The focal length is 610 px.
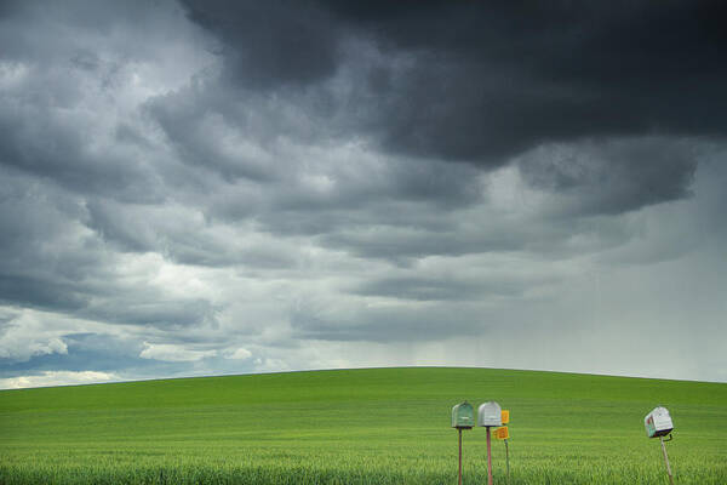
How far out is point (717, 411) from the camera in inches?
2071

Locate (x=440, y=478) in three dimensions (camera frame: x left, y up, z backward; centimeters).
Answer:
(-207, -633, -1639)

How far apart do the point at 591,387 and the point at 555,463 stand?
179ft

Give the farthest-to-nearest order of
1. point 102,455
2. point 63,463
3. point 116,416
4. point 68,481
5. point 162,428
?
1. point 116,416
2. point 162,428
3. point 102,455
4. point 63,463
5. point 68,481

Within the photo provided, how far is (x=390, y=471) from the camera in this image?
1738 cm

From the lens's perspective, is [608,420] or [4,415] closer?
[608,420]

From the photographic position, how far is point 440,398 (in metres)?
60.2

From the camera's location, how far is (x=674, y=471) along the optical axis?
18.0 meters

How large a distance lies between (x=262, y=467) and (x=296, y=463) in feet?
6.47

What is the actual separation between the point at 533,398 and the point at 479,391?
736 cm

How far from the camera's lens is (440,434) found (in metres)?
36.3

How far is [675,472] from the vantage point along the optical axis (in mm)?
17797

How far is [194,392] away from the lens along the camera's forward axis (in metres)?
73.2

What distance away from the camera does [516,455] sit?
78.9 ft

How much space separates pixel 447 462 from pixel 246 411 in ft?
125

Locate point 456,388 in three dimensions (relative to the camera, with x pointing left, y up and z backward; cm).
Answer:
(-1029, -1621, -6775)

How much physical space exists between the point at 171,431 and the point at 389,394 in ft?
85.0

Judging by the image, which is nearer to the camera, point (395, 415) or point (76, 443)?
point (76, 443)

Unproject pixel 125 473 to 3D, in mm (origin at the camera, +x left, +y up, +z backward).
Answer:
(6909, -6698, -17703)

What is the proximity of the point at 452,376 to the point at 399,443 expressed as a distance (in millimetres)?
50217

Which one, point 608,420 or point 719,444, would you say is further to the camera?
point 608,420

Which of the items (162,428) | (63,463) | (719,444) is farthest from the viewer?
(162,428)

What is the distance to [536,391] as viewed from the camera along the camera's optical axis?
65.6m
